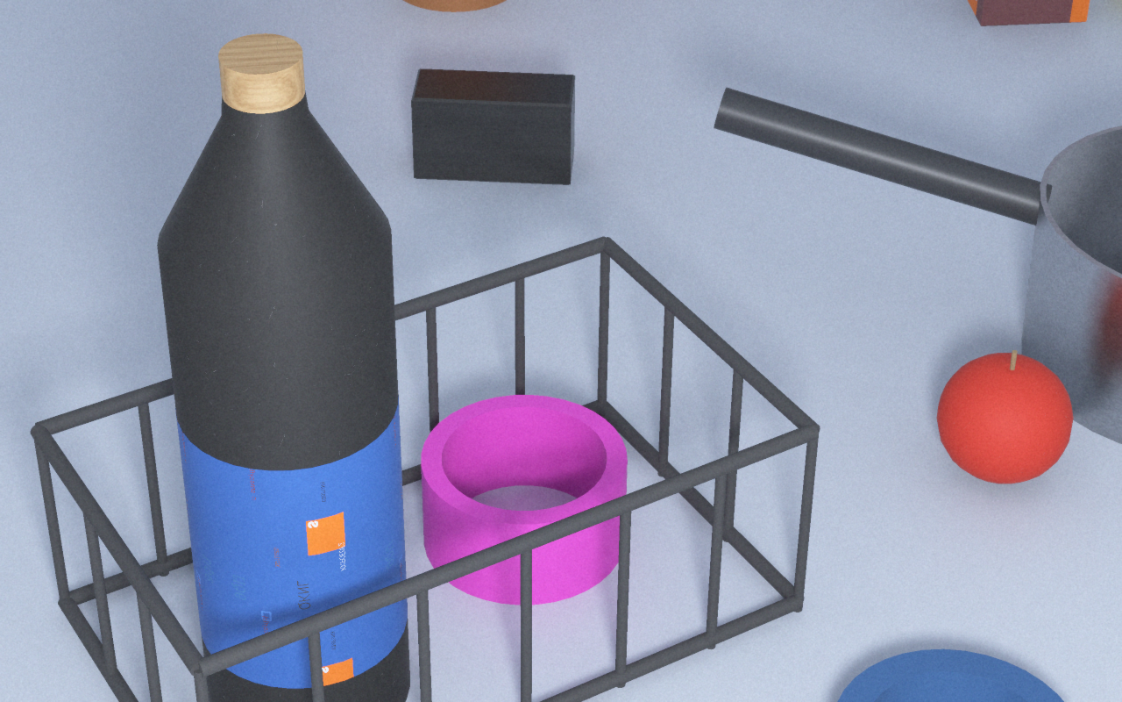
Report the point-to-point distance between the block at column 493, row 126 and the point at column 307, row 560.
0.46 m
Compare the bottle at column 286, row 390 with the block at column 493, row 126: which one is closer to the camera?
the bottle
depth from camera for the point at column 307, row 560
0.91 m
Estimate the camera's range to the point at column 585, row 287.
1.26 m
